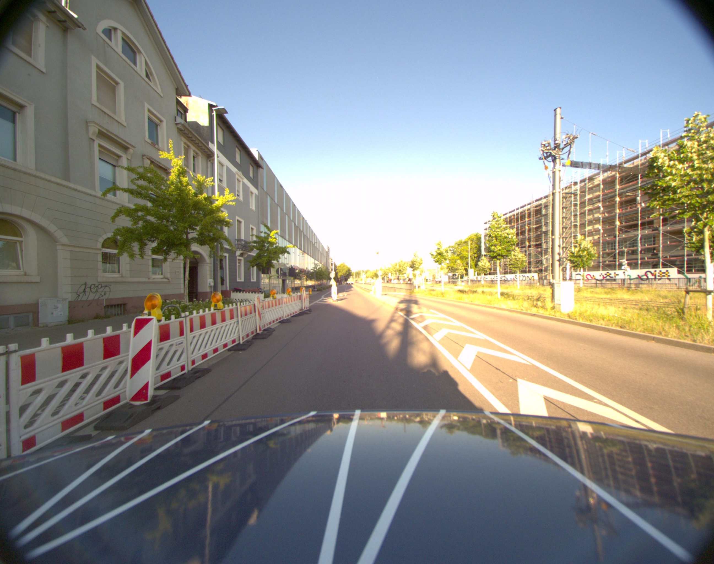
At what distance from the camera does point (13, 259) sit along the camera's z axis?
8.31 metres

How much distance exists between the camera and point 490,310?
42.1ft

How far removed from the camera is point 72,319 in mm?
9322

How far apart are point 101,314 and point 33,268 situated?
2.72 m

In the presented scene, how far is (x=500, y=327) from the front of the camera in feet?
27.7

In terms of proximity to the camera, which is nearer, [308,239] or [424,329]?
[424,329]

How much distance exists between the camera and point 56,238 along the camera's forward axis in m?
8.87

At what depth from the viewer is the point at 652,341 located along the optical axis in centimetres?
577

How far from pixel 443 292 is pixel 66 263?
26.4m

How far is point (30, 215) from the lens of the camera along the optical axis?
26.8ft

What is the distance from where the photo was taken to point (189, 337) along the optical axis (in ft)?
14.0

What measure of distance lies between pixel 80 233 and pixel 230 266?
12.1 metres

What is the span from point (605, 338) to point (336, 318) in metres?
9.21

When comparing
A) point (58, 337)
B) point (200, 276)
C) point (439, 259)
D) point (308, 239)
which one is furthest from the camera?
point (308, 239)

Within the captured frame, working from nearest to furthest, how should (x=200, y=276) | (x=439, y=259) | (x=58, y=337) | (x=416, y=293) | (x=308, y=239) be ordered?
1. (x=58, y=337)
2. (x=200, y=276)
3. (x=439, y=259)
4. (x=416, y=293)
5. (x=308, y=239)

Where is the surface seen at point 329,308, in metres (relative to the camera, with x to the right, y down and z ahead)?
(-1.89, 1.56, 16.25)

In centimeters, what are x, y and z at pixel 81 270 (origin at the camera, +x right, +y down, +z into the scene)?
(-1072, -56, 972)

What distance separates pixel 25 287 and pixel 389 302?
55.0 ft

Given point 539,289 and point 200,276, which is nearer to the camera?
point 200,276

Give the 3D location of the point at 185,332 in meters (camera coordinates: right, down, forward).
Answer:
(-2.96, 0.82, 4.30)

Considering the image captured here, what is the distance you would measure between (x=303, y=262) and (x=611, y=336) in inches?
2178

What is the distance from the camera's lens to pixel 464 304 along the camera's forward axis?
16380mm

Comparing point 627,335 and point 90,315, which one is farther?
point 90,315
